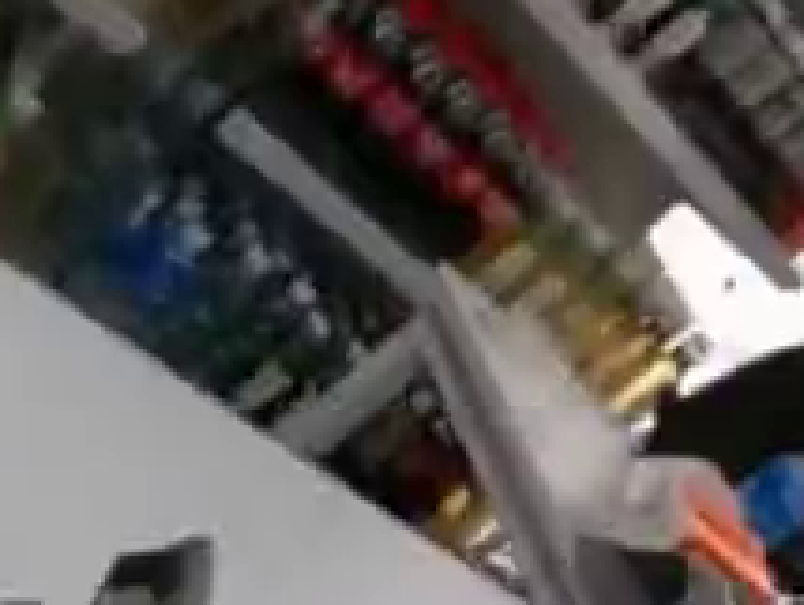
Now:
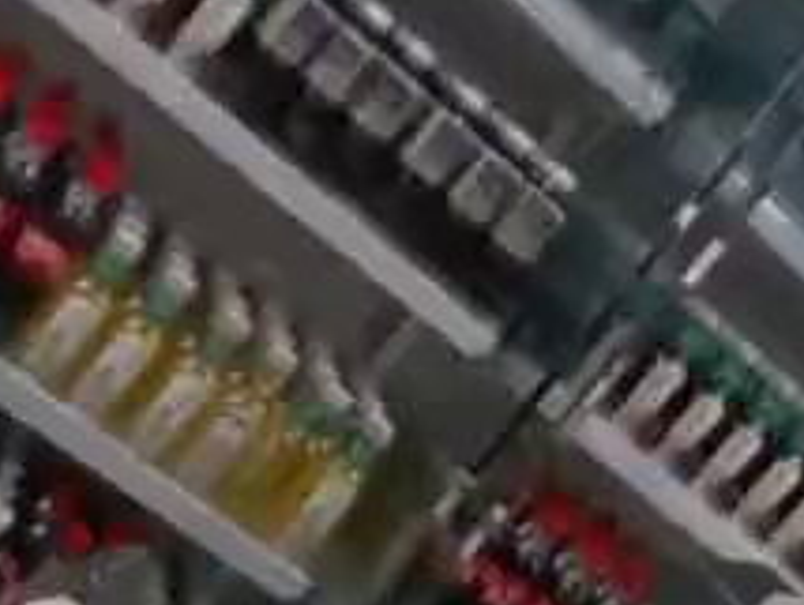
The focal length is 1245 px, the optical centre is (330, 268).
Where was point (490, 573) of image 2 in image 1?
[342, 54]
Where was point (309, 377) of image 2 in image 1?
out of view
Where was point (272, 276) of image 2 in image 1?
out of view
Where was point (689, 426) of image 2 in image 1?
out of view
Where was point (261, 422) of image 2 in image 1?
out of view
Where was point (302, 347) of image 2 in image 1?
out of view
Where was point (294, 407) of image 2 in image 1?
out of view
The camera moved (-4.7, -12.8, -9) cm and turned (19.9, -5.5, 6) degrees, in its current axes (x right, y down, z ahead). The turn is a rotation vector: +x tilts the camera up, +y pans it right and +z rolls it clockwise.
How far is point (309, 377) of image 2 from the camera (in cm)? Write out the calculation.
Same point in image 1: out of view, so can't triangulate
Depth ≈ 144.1 cm
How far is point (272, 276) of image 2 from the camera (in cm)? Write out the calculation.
Same point in image 1: out of view, so can't triangulate
Depth ≈ 171.6 cm
